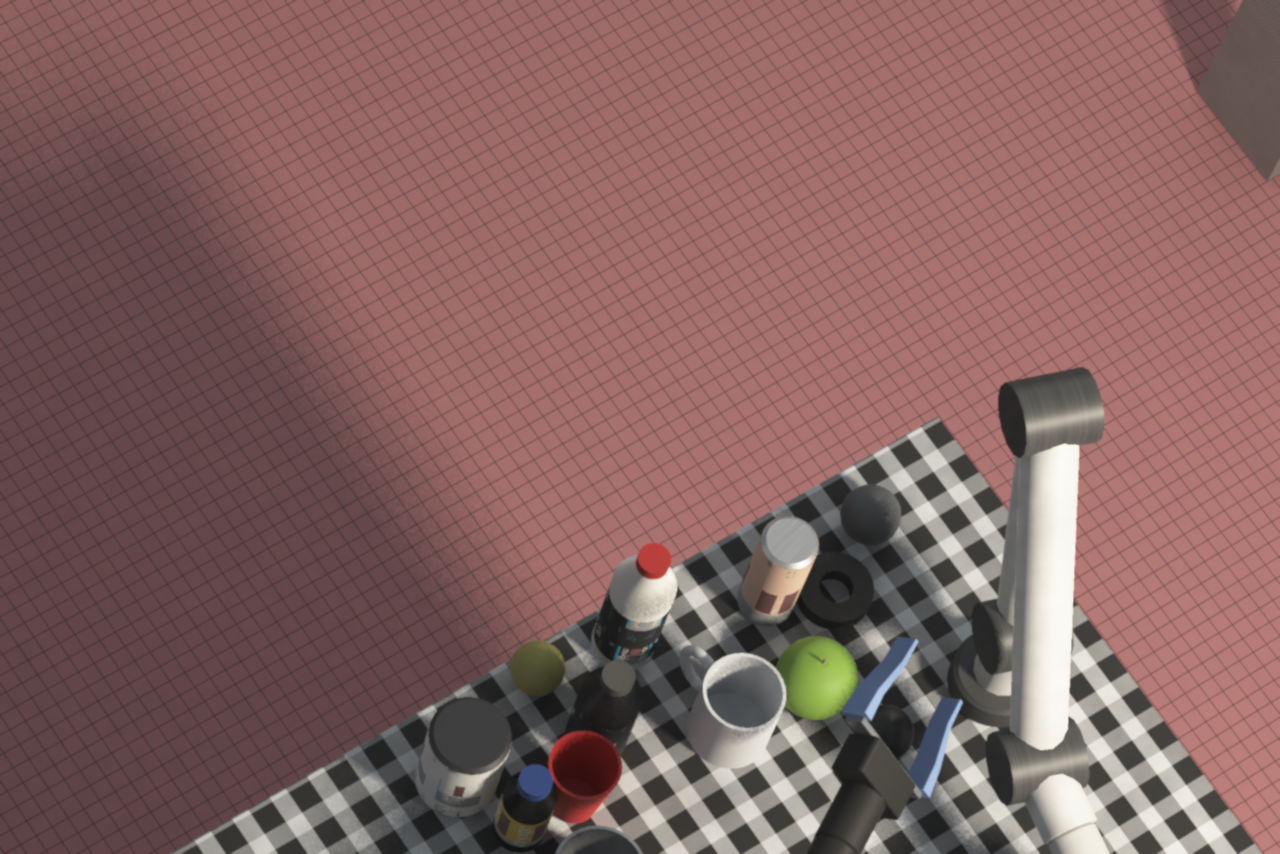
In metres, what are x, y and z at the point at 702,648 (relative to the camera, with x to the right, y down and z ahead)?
(0.057, 0.203, 4.763)

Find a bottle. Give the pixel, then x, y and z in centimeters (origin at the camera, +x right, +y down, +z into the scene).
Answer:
[525,809], at (-10.1, 33.7, 456.9)

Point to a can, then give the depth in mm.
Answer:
[777, 570], 4674 mm

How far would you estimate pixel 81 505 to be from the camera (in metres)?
5.713

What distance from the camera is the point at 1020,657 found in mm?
4554

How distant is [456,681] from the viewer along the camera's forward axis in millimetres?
5690

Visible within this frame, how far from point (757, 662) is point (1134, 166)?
5.269 ft

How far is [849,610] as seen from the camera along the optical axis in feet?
15.691

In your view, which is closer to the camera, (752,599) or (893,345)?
(752,599)

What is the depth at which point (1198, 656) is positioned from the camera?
19.178ft

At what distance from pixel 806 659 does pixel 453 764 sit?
35.6cm

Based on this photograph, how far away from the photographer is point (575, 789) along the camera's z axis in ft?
15.347

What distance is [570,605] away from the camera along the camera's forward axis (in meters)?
5.752

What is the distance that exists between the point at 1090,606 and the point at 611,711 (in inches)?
53.63

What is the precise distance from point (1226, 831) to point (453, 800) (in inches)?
28.42

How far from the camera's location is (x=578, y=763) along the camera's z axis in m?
4.662

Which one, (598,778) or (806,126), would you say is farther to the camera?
(806,126)

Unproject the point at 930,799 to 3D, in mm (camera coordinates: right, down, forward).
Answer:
(265, 340, 4732)

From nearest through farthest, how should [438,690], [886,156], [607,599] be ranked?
[607,599] → [438,690] → [886,156]
